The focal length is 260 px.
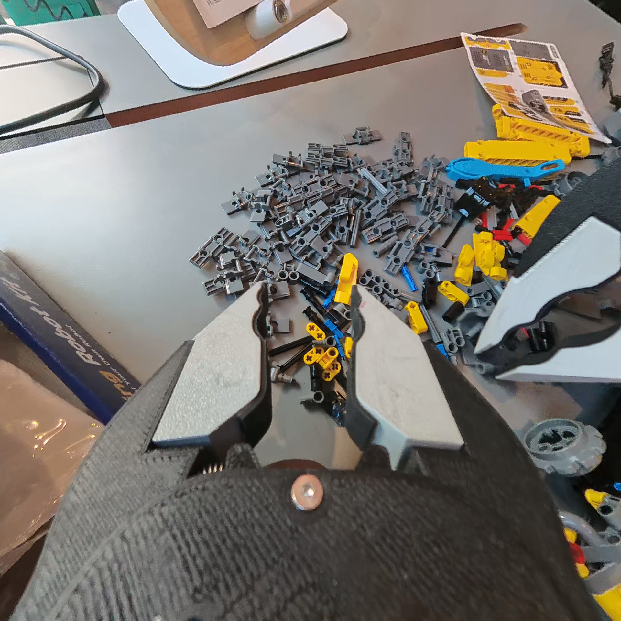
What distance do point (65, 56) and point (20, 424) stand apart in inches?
14.40

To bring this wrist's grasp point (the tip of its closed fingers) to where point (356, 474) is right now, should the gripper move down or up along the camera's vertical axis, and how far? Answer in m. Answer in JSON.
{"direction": "down", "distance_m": 0.048}

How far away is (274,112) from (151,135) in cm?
11.7

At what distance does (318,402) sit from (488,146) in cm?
28.7

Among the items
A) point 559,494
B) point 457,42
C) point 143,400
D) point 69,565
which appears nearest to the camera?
point 69,565

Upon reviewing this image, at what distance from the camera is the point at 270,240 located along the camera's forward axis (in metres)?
0.202

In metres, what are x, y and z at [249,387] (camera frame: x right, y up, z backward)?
(-0.018, -0.022, -0.075)

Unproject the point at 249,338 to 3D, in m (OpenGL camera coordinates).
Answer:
(-0.022, -0.010, -0.093)

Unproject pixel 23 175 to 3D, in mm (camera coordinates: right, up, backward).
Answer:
(-233, 110, -212)

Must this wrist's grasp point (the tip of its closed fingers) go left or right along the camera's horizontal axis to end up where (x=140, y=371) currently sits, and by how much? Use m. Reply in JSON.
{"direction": "left", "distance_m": 0.110}

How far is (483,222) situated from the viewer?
0.230 metres

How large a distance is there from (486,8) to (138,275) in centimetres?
57.0

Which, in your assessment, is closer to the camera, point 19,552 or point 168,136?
point 19,552

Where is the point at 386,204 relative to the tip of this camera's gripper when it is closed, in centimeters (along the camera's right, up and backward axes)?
(6.3, 7.1, -6.0)

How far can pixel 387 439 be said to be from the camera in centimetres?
6.5

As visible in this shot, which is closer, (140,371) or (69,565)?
(69,565)

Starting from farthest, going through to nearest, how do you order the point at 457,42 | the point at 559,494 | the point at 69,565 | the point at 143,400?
the point at 457,42 > the point at 559,494 > the point at 143,400 > the point at 69,565

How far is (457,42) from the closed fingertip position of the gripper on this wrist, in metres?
0.415

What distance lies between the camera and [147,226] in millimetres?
205

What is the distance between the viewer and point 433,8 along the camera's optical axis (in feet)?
1.156

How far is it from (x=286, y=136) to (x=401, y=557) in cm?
29.7

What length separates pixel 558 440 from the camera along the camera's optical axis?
0.154 metres

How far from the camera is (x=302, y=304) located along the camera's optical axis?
193 mm

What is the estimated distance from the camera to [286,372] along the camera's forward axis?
0.176 m

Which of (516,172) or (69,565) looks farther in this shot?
(516,172)

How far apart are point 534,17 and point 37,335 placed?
65.2cm

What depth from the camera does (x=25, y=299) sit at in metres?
0.139
